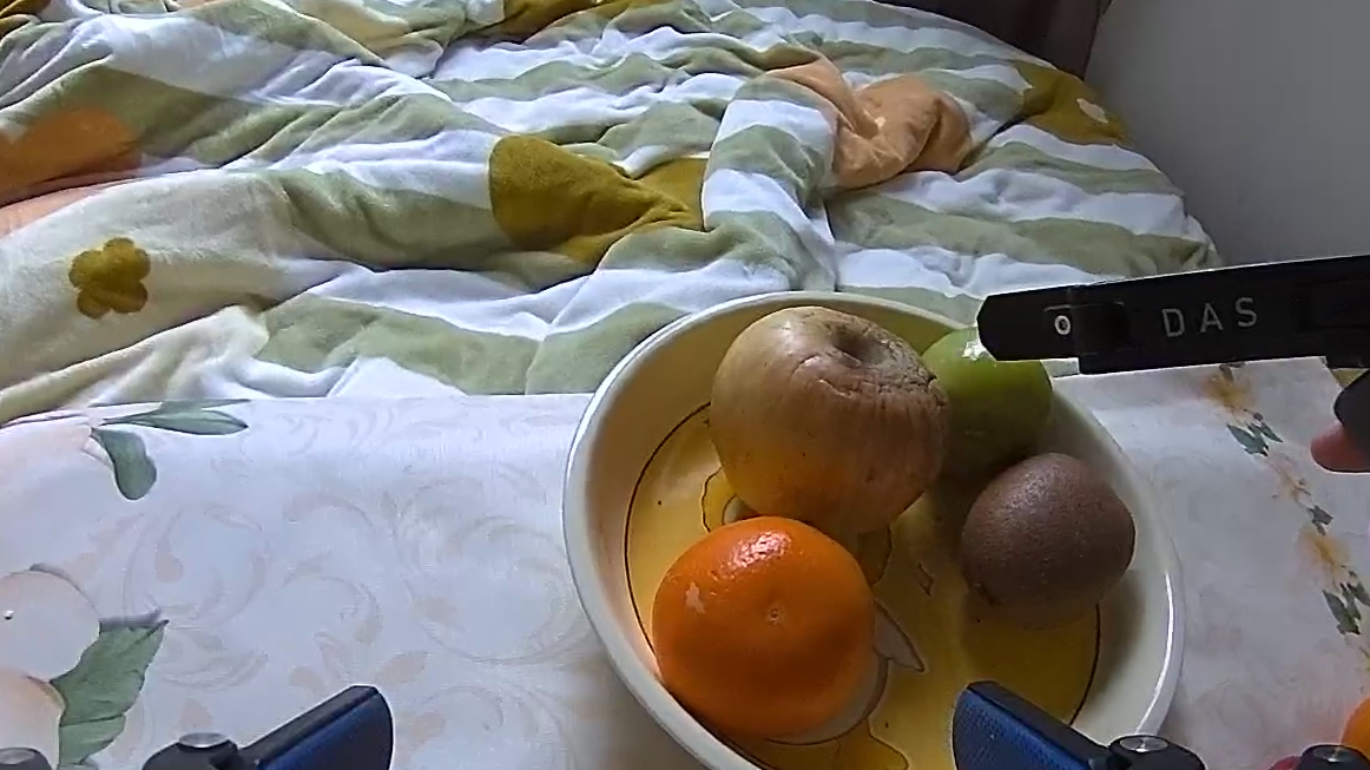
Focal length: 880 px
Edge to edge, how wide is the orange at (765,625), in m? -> Around 0.057 m across.
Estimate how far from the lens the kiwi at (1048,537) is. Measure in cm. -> Depth: 24.4 cm.
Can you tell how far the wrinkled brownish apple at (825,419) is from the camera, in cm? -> Looks like 23.1 cm.
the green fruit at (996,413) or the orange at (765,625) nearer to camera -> The orange, I think.
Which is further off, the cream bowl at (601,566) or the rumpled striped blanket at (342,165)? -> The rumpled striped blanket, by depth.
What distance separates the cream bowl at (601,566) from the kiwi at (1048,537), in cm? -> 13.1 cm or so.
